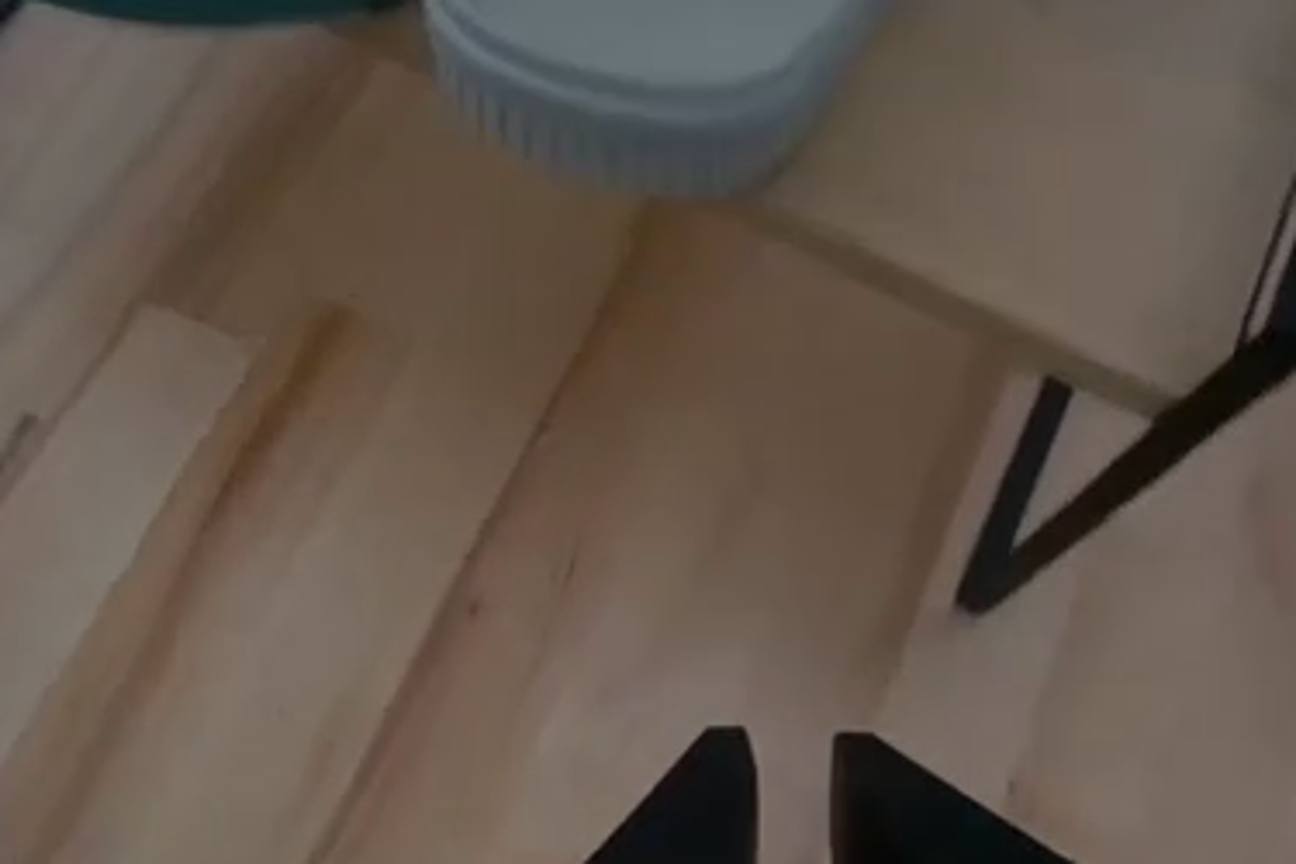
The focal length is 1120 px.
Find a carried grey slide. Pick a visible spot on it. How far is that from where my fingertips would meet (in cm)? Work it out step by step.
Where the fingertips would meet: at (792, 795), depth ≈ 11.0 cm
Carried grey slide: at (648, 74), depth ≈ 19.3 cm
Ahead = object depth − fingertip depth = 19.3 − 11.0 = 8.3 cm
Right of the fingertips ≈ -1.7 cm
Down from the fingertips ≈ -11.0 cm
Straight-line distance = √(ahead² + right² + down²) = √(8.3² + (-1.7)² + (-11.0)²) = 13.9 cm
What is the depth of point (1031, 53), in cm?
24.7
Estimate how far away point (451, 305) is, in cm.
38.0
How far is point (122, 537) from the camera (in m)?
0.347
